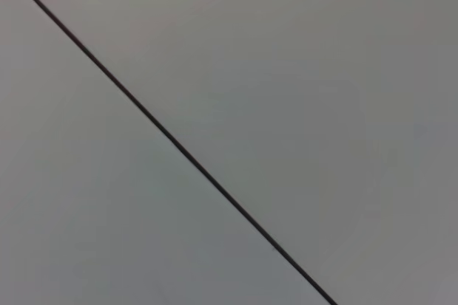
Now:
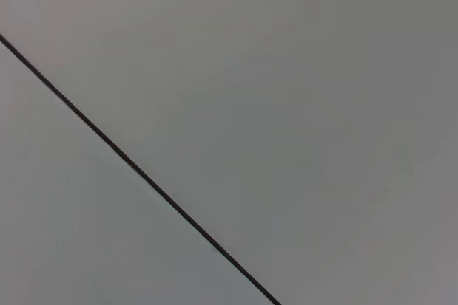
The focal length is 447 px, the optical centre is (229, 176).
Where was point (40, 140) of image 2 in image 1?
[104, 135]
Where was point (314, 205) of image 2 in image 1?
[380, 207]
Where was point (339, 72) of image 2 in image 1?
[410, 68]
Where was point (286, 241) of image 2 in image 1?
[350, 244]
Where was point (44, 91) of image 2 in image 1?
[108, 87]
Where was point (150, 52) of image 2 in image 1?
[213, 47]
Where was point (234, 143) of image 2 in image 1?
[296, 141]
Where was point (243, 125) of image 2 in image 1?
[306, 123]
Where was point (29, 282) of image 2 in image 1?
[92, 274]
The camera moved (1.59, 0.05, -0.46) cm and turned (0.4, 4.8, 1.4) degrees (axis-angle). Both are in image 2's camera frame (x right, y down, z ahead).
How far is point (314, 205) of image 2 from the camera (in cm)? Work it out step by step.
Match in image 1: (380, 207)
Lens distortion: small
Without the rotation = (380, 207) rotated by (-0.4, -4.8, -1.4) degrees = (340, 206)
Disparity in x = 340 - 314 = 26 px
Pixels from centre = 340 - 229 = 111 px
Depth = (focal length * move right - pixels from centre * move ahead) / disparity = (447 * 1.59 - 111 * (-0.46)) / 26 = (710.73 - (-51.06)) / 26 = 761.79 / 26 = 29.3 cm
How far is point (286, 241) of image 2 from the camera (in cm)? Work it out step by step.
Match in image 1: (350, 244)
Lens distortion: small
Without the rotation = (350, 244) rotated by (-0.4, -4.8, -1.4) degrees = (312, 243)
Disparity in x = 312 - 286 = 26 px
Pixels from centre = 312 - 229 = 83 px
Depth = (focal length * move right - pixels from centre * move ahead) / disparity = (447 * 1.59 - 83 * (-0.46)) / 26 = (710.73 - (-38.18)) / 26 = 748.91 / 26 = 28.8 cm
